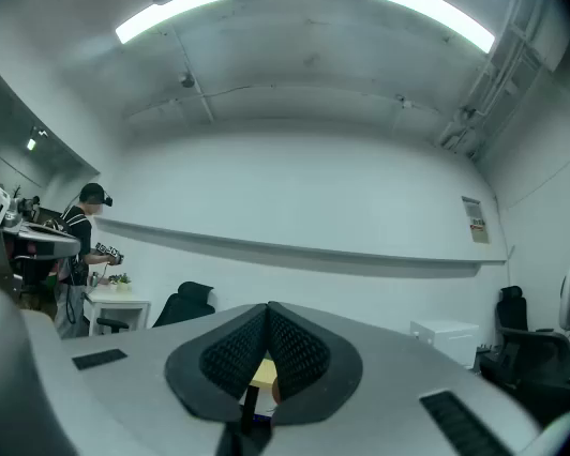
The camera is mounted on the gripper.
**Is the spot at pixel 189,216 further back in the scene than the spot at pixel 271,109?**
nope

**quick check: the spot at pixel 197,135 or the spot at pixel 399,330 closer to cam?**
the spot at pixel 399,330

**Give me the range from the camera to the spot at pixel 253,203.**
142 centimeters

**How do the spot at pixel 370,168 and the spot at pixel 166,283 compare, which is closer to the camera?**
the spot at pixel 166,283

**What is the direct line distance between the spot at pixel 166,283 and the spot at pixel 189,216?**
71 centimeters

